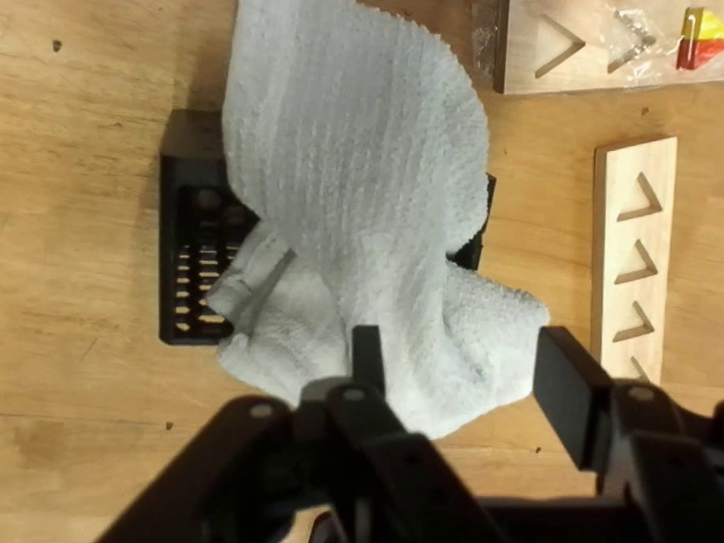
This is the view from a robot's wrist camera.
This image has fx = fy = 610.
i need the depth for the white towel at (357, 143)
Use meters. Depth: 0.207 m.
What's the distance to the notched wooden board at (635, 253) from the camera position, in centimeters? 44.6 cm, roughly.
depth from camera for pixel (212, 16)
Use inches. Close to 12.8 in.
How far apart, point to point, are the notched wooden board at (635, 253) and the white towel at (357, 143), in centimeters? Estimated: 31.4 cm.
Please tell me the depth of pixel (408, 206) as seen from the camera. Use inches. Maybe 8.3 in.
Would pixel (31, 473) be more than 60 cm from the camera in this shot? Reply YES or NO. NO.
